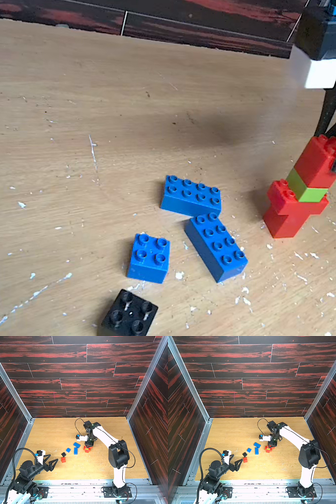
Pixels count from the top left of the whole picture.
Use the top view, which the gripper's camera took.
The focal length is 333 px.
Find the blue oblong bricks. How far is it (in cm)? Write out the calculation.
Pixel: (191, 197)
Opposite edges: (163, 191), (222, 206)
Size in pixels = √((222 − 163)² + (206 − 191)²) = 61 px
Actual size ≈ 6.4 cm
Distance from the camera = focal length × actual size / size in pixels = 333 × 6.4 / 61 = 34.9 cm
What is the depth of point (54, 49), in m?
0.481
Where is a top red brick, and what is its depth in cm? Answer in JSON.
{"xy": [317, 155], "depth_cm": 32.4}
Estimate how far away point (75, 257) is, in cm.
27.6
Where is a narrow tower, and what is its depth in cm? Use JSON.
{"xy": [295, 205], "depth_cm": 35.4}
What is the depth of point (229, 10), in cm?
69.6
